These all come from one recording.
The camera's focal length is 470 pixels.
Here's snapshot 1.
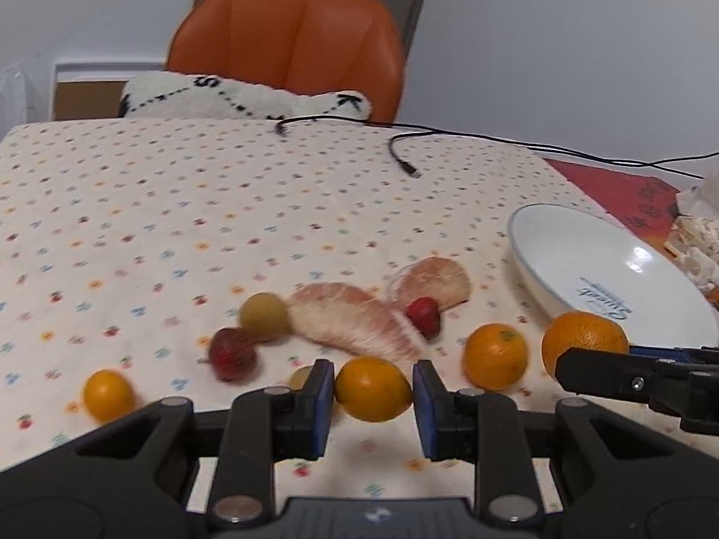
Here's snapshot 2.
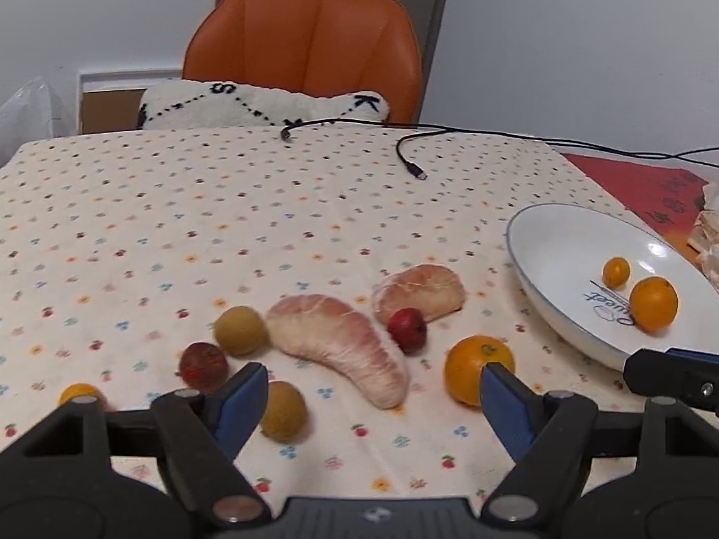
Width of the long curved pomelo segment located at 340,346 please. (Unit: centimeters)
I'd estimate 3.7 centimetres.
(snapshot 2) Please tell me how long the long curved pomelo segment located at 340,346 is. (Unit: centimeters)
It measures roughly 8.8 centimetres.
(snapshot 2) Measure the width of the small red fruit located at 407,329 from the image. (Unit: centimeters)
2.2 centimetres or so.
